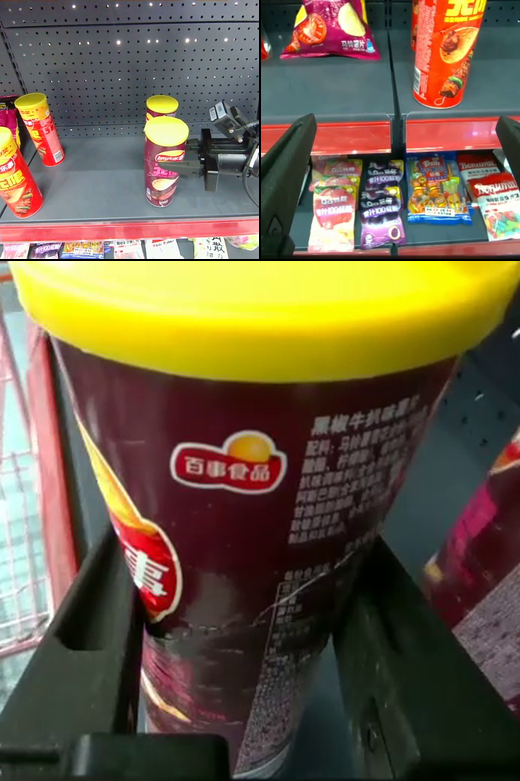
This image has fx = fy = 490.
Query: In this picture, how far from the camera is pixel (282,729), in centimetres? Round it.
Result: 13cm
Query: At what distance from the camera does pixel (492,594) appear, in centimetres? Round it.
Result: 17cm
Query: Is it pixel (10,579) or pixel (480,371) that's farther from the camera?
Result: pixel (10,579)
Query: Pixel (30,702) or pixel (343,765), farther from camera?
Result: pixel (343,765)
Query: Depth estimate for pixel (23,645), please. (Unit: centimetres) Round it.
Result: 106cm
